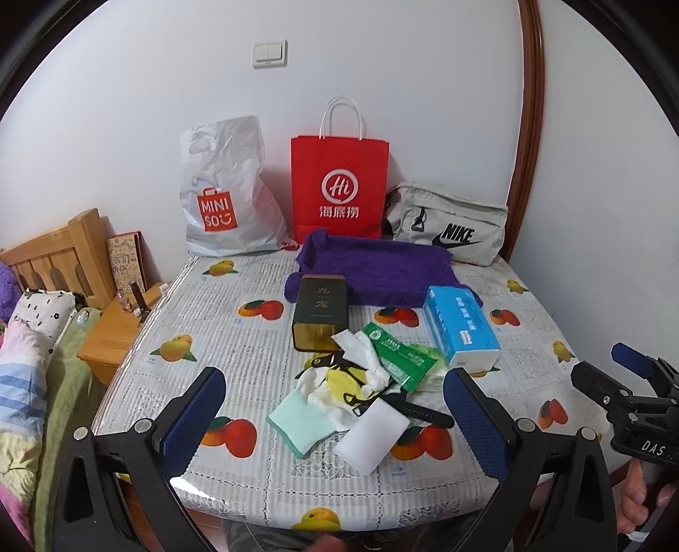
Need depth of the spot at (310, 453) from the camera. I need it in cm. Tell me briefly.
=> Measured from the camera, the spot at (310, 453) is 27 cm away.
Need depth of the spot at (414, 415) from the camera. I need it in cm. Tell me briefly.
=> Measured from the camera, the spot at (414, 415) is 30 cm away.
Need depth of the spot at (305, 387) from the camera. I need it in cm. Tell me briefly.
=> Measured from the camera, the spot at (305, 387) is 31 cm away.
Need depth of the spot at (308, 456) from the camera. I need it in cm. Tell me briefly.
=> Measured from the camera, the spot at (308, 456) is 26 cm away.
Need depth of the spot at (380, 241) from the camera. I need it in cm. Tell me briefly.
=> Measured from the camera, the spot at (380, 241) is 63 cm away.
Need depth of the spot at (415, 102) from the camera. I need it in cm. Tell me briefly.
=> Measured from the camera, the spot at (415, 102) is 55 cm away.
